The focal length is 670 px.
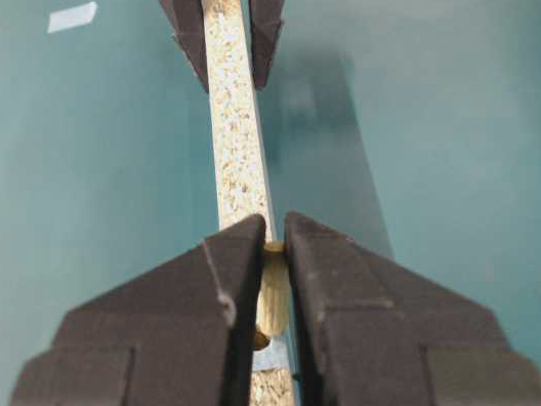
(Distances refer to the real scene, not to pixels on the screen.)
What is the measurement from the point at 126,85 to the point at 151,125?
0.034 metres

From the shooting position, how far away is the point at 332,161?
29.1 centimetres

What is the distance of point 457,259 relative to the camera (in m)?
0.248

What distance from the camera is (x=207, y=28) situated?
26.7 cm

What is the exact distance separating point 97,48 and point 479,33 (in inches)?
7.74

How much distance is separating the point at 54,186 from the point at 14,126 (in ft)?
0.166

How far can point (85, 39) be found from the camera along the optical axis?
364mm

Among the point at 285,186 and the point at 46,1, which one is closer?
the point at 285,186

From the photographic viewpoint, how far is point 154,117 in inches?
12.58

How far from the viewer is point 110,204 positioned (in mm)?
293

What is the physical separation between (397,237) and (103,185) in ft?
0.435

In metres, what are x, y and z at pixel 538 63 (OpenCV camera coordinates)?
(0.122, -0.064, 0.304)

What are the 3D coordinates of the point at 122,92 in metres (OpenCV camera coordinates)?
(-0.074, -0.055, 0.334)

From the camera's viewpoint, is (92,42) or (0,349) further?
(92,42)

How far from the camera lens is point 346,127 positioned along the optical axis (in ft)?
0.991

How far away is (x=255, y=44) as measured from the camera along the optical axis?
28.1 centimetres

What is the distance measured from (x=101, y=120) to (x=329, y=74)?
0.371ft

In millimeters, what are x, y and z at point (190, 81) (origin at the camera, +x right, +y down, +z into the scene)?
(-40, -60, 329)

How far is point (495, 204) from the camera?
0.854 ft

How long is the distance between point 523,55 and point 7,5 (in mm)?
289

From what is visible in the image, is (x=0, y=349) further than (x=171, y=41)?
No
